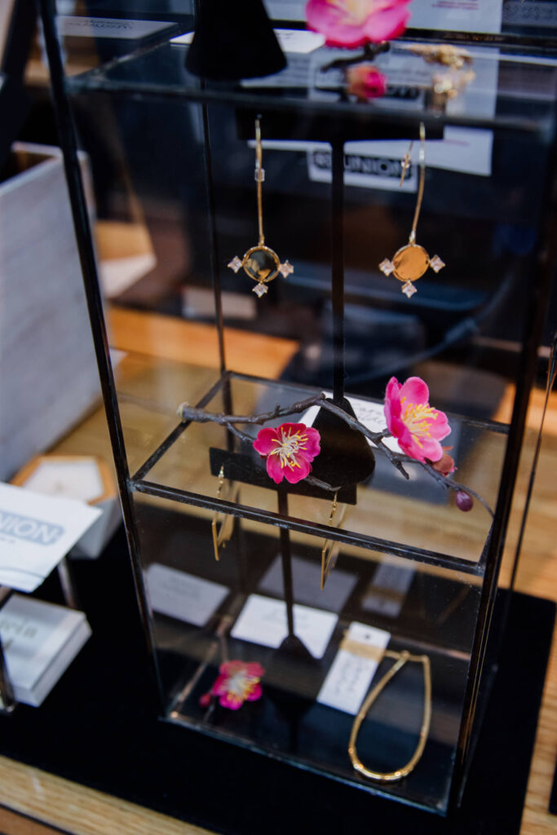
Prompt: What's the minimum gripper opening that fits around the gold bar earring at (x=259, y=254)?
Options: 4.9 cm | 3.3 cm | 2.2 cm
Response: 2.2 cm

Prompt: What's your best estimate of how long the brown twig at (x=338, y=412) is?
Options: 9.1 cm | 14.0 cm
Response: 14.0 cm

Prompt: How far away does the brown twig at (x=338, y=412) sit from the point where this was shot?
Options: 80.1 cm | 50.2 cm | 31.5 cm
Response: 50.2 cm

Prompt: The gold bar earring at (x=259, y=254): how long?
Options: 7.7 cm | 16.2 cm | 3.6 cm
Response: 7.7 cm

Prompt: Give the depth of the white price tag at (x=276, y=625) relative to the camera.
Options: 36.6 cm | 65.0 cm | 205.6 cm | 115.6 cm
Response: 65.0 cm

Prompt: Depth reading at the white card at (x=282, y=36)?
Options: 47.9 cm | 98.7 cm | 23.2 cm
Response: 47.9 cm

